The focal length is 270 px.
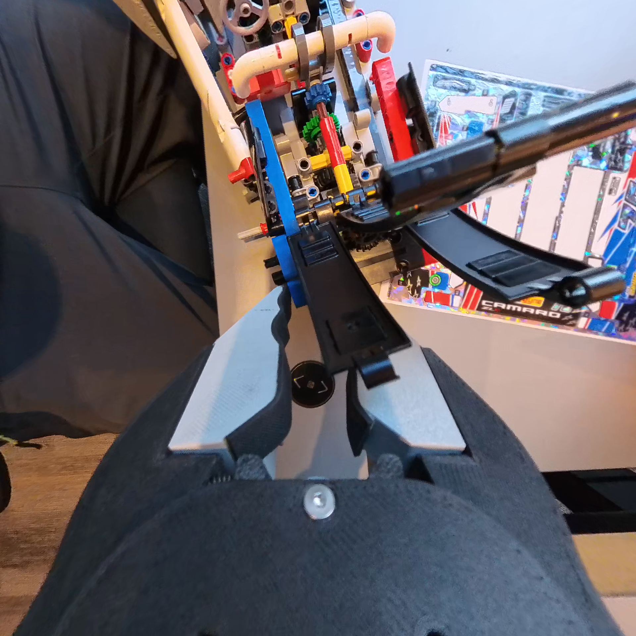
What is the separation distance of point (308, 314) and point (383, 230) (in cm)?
9.8

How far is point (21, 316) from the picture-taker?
269 millimetres

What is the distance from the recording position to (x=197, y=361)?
87 mm

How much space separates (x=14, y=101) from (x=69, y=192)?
8.7 centimetres

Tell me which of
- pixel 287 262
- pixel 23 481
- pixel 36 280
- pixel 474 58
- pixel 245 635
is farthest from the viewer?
pixel 23 481

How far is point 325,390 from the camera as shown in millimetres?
194

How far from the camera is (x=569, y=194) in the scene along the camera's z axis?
0.184 m

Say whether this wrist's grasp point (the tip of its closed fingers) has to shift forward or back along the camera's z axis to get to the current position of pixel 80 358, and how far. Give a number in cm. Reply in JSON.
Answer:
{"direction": "forward", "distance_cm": 13.3}

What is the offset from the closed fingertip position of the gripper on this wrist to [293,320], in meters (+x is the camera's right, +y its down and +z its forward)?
(-0.017, 0.016, 0.037)

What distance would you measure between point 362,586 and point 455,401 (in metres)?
0.050

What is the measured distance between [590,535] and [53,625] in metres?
0.233

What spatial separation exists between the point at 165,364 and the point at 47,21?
14.59 inches

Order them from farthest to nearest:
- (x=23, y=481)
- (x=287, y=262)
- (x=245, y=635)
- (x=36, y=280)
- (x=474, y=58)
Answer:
(x=23, y=481) > (x=36, y=280) > (x=474, y=58) > (x=287, y=262) > (x=245, y=635)

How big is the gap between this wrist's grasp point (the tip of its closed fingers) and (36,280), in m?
0.316

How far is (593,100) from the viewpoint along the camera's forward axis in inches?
2.06

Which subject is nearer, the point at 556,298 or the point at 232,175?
the point at 556,298

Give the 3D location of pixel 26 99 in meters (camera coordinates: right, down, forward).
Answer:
(-0.305, -0.229, 0.280)

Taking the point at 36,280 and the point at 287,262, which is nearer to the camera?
the point at 287,262

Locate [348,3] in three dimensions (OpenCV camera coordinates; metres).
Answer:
(0.015, -0.156, 0.133)

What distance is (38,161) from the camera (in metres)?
0.289

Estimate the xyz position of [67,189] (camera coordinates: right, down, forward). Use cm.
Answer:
(-29.2, -15.0, 31.1)

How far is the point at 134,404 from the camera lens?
30.3 centimetres

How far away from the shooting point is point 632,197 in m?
0.184

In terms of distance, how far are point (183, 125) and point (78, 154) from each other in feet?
0.436

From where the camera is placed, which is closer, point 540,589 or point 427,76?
point 540,589

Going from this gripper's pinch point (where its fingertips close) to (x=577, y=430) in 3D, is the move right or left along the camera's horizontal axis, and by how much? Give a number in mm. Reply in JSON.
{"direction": "right", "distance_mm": 193}

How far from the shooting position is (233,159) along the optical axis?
0.445 feet
